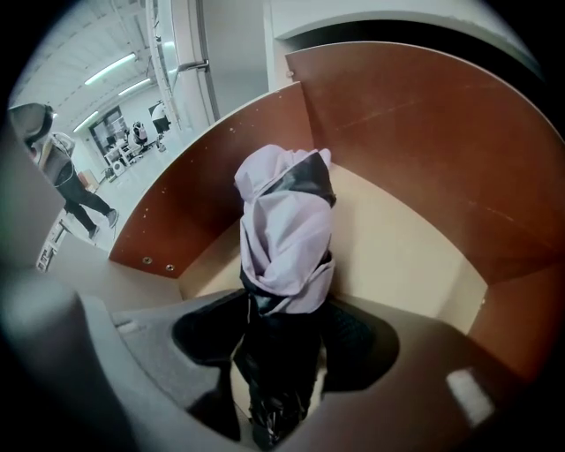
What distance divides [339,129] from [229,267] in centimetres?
18.4

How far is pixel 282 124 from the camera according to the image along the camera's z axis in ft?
0.38

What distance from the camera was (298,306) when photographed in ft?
0.24

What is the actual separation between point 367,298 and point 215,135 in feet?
0.60

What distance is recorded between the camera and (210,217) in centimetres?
13.2

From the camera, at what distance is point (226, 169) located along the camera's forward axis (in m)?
0.11

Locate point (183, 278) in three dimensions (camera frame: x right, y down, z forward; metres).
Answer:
(-0.134, 0.071, 0.145)

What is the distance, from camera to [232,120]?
0.297ft

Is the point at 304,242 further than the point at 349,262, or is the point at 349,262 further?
the point at 349,262

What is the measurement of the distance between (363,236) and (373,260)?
0.02 m

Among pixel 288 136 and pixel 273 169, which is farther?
pixel 288 136

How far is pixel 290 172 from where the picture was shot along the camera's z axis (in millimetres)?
70

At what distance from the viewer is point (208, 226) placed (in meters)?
0.14

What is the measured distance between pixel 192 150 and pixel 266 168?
0.07 m

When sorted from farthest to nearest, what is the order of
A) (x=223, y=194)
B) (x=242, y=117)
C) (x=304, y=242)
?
(x=223, y=194) > (x=242, y=117) > (x=304, y=242)

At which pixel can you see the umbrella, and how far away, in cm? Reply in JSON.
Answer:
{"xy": [287, 230], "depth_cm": 6.9}

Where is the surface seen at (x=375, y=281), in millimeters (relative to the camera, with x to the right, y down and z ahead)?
(77, 47, 94)

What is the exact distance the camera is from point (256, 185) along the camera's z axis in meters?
0.08
